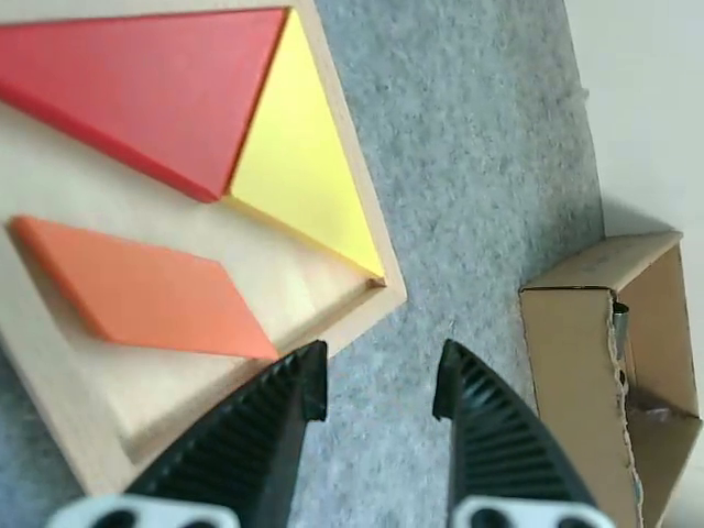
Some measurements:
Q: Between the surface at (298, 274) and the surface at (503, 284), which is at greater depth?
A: the surface at (503, 284)
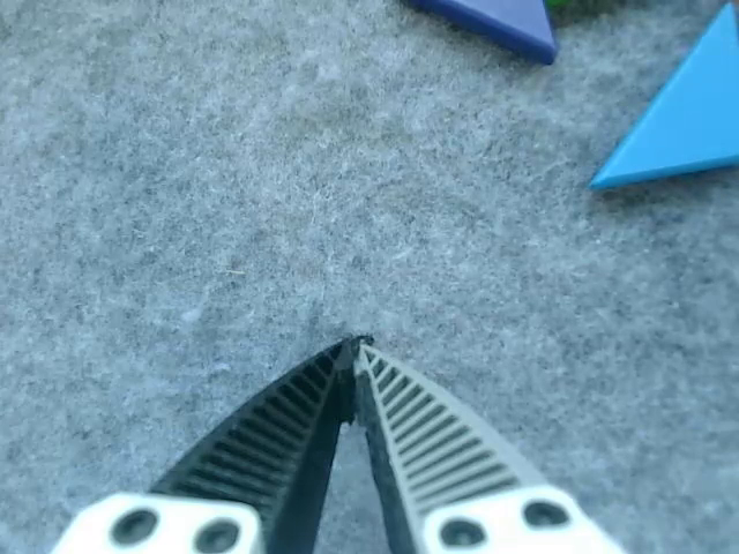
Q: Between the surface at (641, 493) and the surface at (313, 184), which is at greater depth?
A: the surface at (313, 184)
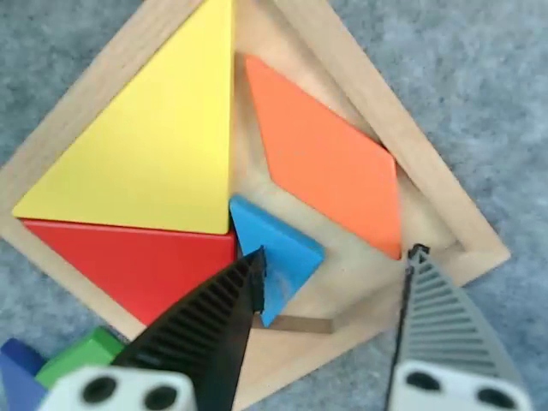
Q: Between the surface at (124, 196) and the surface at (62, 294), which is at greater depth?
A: the surface at (62, 294)
